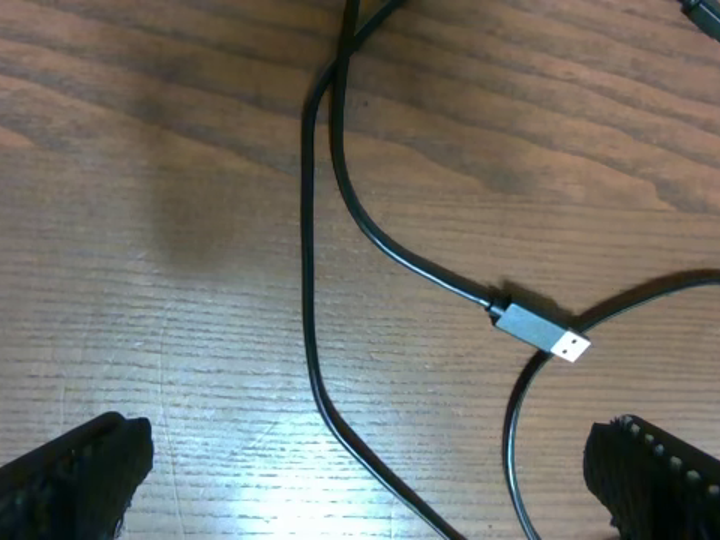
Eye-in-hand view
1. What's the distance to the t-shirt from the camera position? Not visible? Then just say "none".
none
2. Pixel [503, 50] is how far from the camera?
18.5cm.
